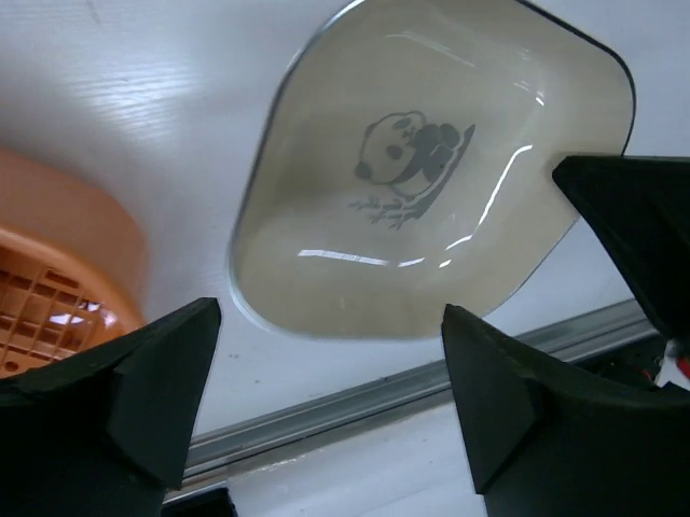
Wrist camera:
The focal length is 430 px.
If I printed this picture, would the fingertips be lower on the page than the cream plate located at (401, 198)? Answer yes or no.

Yes

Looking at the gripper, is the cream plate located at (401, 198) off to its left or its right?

right

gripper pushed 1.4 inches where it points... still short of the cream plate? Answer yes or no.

Yes

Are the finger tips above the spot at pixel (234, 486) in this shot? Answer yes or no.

Yes

